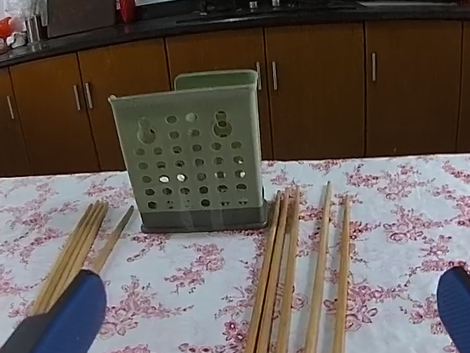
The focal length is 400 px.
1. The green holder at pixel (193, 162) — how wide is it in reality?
13.1 centimeters.
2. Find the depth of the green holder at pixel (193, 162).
36.1 centimeters.
